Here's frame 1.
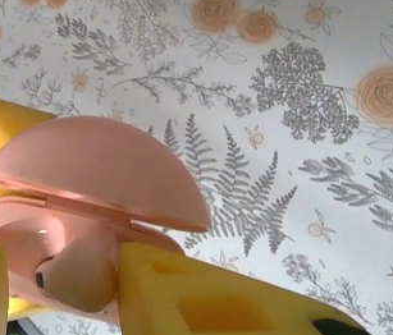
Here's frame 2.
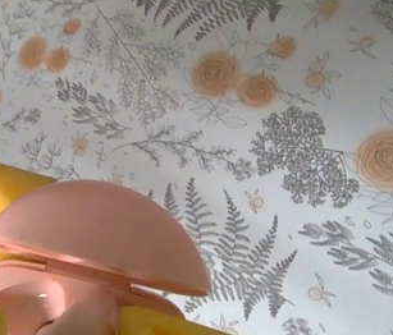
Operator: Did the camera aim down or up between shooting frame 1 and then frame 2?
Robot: up
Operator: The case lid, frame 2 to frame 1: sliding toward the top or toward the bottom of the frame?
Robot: toward the top
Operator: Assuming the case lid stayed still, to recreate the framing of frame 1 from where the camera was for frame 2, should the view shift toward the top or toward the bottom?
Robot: toward the bottom
